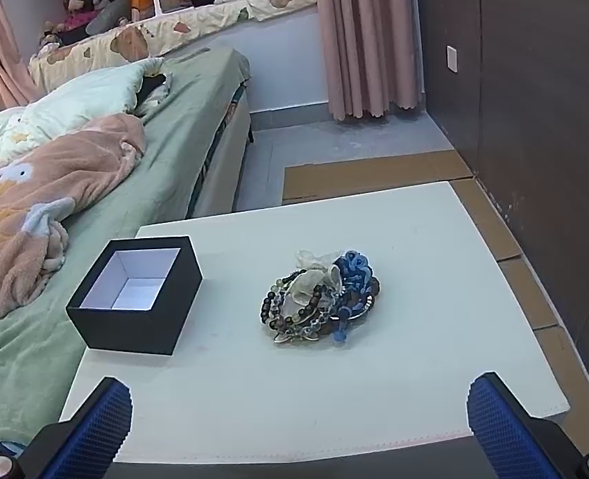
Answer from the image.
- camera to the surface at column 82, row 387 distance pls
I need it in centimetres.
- approximately 37.1 cm
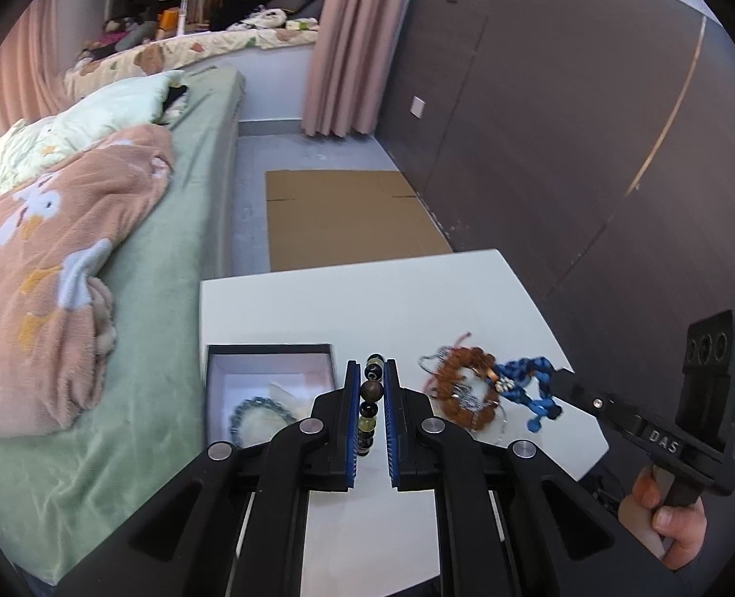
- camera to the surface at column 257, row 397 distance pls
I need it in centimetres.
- approximately 24.9 cm
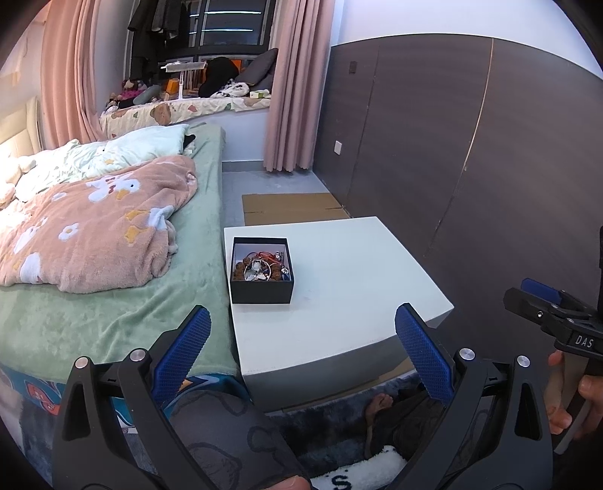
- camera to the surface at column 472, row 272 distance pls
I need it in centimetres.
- approximately 68.1 cm
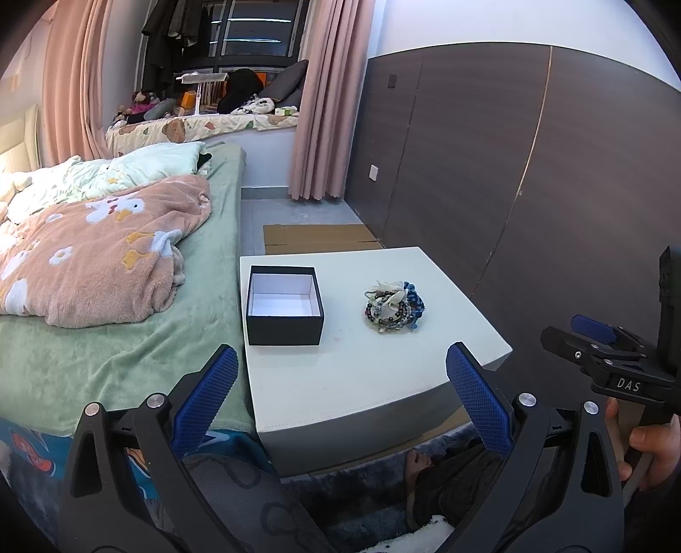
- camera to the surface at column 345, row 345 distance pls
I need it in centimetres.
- approximately 38.7 cm
